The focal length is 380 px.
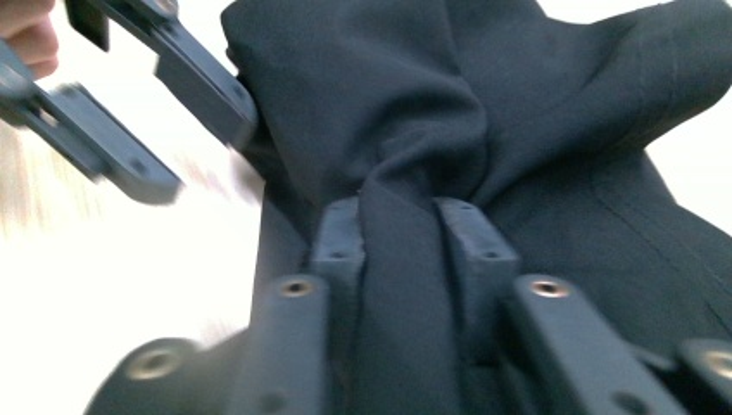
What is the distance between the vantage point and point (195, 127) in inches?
8.24

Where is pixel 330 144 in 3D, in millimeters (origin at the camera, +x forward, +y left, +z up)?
(129, 12, 21)

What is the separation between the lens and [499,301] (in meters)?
0.071

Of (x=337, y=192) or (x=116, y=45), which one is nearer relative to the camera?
(x=337, y=192)

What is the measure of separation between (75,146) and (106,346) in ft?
0.279

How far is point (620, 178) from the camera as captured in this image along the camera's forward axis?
0.155 metres

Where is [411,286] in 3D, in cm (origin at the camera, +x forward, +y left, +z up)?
(7.9, -1.0, -1.7)

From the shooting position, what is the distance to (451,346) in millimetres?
72

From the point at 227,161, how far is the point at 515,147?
0.458 feet

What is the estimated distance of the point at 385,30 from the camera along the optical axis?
139 mm

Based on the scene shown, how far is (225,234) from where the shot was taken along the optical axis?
0.561 feet

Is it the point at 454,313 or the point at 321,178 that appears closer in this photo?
the point at 454,313

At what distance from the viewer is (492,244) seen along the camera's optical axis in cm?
7.8

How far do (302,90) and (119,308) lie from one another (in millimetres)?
117

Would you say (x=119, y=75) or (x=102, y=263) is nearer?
(x=102, y=263)

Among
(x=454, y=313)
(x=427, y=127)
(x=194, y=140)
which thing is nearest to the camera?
(x=454, y=313)

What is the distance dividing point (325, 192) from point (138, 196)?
0.058 metres

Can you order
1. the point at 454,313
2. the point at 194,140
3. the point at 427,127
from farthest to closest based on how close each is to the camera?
the point at 194,140, the point at 427,127, the point at 454,313

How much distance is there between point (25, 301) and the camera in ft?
0.523

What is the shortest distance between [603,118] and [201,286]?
166 millimetres

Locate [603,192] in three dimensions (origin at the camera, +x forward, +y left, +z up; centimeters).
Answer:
(15.1, -9.6, 0.6)

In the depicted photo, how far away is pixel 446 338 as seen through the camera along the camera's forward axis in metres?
0.073
